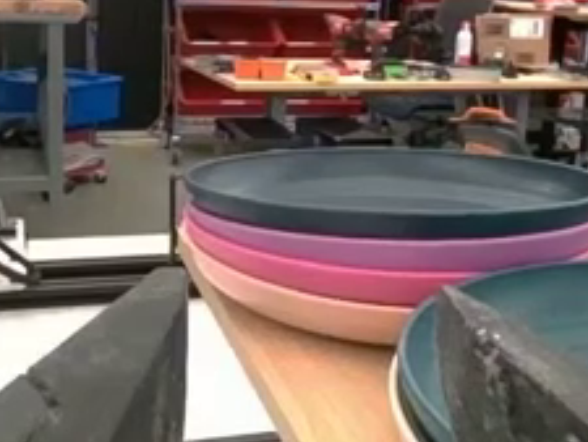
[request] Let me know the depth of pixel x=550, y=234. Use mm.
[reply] Maybe 331 millimetres.
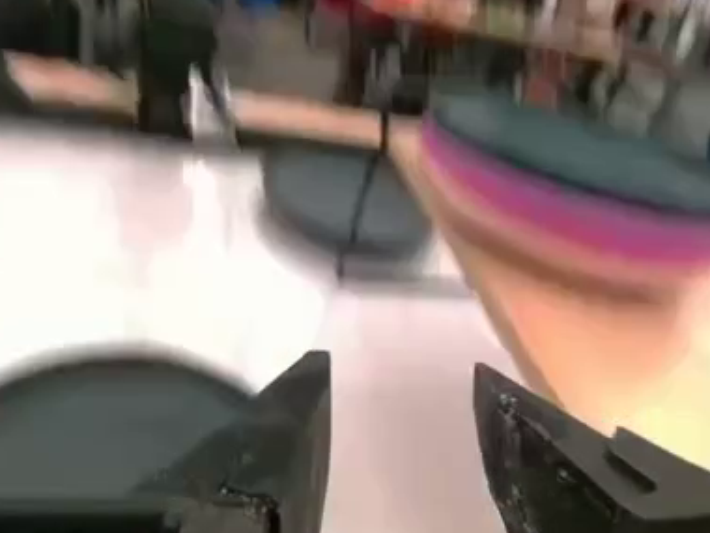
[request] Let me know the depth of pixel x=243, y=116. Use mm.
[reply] Maybe 729 millimetres.
